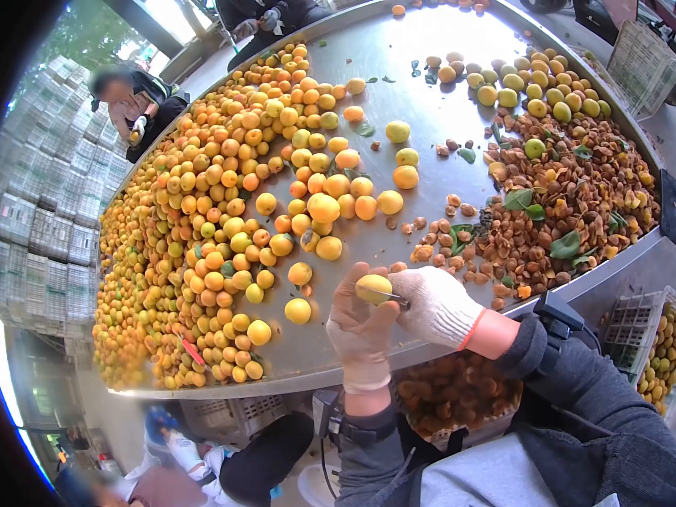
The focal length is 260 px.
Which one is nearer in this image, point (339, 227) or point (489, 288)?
point (489, 288)

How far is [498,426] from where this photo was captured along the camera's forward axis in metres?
0.402

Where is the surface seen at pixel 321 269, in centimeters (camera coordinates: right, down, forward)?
(-3.2, 3.1, 50.6)

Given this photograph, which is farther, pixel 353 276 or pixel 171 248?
pixel 171 248

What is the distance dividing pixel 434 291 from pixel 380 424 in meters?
0.180

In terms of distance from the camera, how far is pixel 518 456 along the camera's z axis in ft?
0.580

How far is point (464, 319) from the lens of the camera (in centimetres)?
23.8

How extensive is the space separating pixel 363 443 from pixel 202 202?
63.0cm

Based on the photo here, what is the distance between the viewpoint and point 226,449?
686 mm

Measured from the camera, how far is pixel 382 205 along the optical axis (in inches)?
16.99

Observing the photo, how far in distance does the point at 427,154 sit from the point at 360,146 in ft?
0.480

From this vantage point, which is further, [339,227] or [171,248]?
[171,248]

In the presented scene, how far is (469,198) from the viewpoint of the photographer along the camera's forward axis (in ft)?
1.360

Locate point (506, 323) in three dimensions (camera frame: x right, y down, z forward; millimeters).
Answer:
(182, 78, 234)

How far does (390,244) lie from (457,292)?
200mm

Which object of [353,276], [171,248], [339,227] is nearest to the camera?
[353,276]

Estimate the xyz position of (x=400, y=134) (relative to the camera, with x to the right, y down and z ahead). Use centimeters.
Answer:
(11.2, -22.8, 44.9)

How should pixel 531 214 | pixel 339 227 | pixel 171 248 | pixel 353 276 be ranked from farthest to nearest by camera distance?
pixel 171 248 → pixel 339 227 → pixel 531 214 → pixel 353 276

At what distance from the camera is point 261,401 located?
2.701ft

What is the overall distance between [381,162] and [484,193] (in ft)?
0.707

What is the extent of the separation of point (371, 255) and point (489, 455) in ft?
1.244

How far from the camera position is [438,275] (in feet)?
0.897

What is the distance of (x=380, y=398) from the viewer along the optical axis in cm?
28.3
